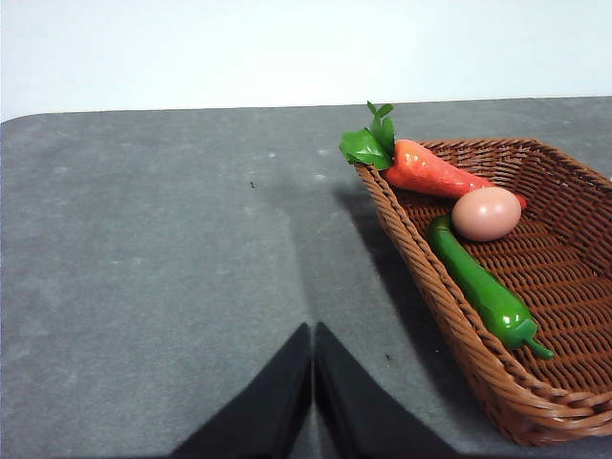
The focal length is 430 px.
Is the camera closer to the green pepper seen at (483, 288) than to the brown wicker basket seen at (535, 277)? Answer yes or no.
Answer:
yes
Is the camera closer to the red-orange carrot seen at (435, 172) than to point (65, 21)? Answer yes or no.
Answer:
yes
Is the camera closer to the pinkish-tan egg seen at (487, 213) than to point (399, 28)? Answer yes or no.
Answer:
yes
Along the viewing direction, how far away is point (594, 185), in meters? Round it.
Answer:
It's about 0.36 m away.
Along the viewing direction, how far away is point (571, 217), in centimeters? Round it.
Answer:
Point (571, 217) sits about 37 cm away.
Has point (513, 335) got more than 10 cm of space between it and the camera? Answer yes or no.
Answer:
yes
